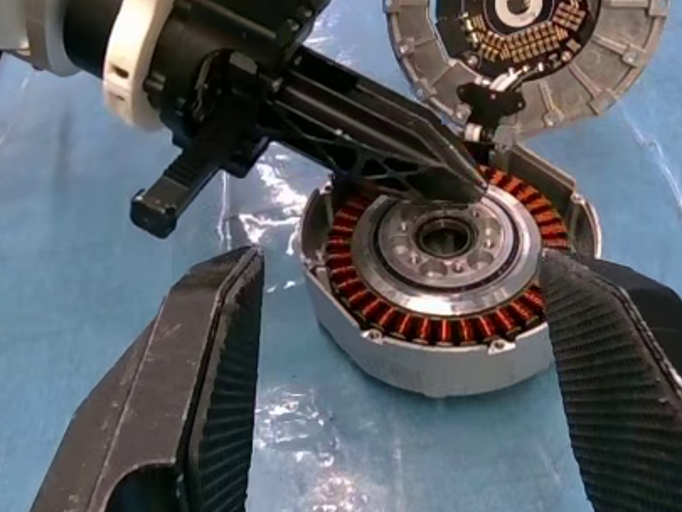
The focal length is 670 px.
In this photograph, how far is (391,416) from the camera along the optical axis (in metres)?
0.205

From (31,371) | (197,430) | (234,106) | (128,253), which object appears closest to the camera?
(197,430)

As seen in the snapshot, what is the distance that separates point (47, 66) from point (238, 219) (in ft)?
0.296

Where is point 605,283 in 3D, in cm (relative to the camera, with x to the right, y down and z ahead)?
(3.3, 0.3, 8.5)

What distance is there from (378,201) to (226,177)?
3.39 inches

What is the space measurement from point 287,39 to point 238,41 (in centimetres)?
1.4

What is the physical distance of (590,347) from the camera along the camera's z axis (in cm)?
8.8

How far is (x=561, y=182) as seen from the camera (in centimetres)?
21.6

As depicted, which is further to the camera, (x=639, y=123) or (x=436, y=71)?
(x=639, y=123)

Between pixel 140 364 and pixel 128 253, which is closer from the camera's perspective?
pixel 140 364

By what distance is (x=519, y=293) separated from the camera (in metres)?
0.196

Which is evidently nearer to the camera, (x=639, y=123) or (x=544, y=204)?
(x=544, y=204)

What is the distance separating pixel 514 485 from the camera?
0.189 meters

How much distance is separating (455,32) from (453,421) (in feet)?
0.427

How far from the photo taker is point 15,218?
28.0cm

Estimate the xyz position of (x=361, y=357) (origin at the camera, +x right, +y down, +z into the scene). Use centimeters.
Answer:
(0.6, 3.1, 20.3)

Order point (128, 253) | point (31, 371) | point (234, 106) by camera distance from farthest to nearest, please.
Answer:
1. point (128, 253)
2. point (31, 371)
3. point (234, 106)

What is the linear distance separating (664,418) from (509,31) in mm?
180

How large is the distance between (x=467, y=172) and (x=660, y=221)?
0.090 meters

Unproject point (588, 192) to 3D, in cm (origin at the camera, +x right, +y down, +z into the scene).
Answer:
(9.5, -2.4, 25.6)

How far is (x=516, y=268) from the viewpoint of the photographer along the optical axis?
0.660ft

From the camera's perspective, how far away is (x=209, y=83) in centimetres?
19.2

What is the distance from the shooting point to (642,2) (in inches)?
7.86
